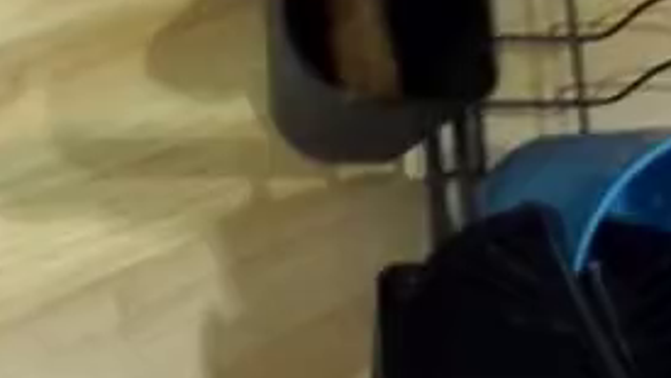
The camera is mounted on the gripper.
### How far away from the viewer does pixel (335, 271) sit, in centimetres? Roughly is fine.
Approx. 34 cm.

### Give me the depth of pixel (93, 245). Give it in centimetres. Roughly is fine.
Approx. 32 cm.

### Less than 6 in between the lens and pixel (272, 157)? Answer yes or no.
No.

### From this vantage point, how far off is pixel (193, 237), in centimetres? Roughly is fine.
Approx. 33 cm.

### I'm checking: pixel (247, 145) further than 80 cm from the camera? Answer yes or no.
No.

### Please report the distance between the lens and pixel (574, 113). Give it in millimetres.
Approx. 372 mm.

